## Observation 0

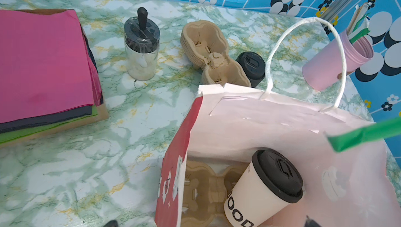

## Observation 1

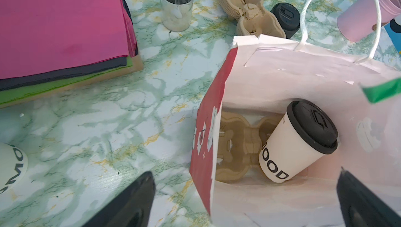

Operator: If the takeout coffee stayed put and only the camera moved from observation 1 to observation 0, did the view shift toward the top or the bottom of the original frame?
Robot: the top
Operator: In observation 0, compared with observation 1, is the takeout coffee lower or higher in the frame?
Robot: lower
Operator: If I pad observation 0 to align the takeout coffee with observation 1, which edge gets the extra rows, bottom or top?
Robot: bottom
